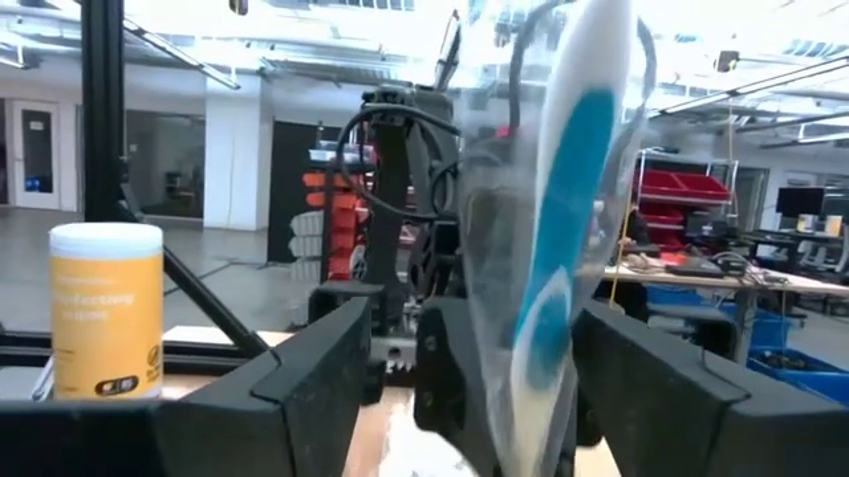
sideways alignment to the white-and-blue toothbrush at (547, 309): right 1.6 cm
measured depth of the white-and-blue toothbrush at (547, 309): 9.6 cm
